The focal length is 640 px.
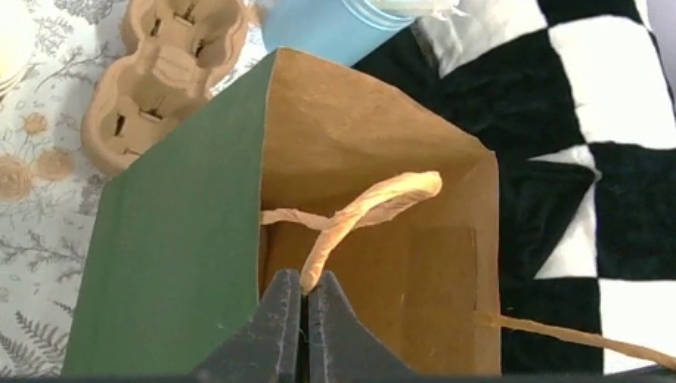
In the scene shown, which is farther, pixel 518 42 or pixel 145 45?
pixel 518 42

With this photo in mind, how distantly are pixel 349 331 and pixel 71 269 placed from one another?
0.482 m

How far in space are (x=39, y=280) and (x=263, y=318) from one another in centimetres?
46.7

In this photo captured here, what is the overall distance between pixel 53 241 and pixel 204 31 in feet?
0.799

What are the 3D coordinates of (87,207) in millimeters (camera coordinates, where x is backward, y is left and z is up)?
(-546, 218, -14)

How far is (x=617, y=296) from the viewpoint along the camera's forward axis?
649mm

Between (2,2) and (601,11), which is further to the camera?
(601,11)

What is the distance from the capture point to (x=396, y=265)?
31.0cm

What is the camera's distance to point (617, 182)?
65.7 cm

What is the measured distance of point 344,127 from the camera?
276mm

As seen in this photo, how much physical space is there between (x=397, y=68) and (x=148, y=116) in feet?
0.961

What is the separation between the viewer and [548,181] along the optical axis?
660mm

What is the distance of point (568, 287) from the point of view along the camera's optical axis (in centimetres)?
64.7

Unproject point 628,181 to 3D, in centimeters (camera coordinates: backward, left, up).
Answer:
(-66.2, -29.9, 1.1)

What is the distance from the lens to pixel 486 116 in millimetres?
712

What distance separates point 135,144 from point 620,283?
0.494 metres

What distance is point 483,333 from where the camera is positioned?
0.912ft

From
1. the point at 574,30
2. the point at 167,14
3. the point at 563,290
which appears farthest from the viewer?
the point at 574,30

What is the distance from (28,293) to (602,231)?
541 mm

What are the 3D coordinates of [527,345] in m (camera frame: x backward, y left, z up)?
(-0.646, -0.191, -0.155)

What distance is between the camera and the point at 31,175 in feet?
1.731

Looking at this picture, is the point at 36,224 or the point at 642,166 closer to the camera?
the point at 36,224

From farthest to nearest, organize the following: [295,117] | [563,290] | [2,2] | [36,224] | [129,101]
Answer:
[563,290]
[129,101]
[36,224]
[2,2]
[295,117]
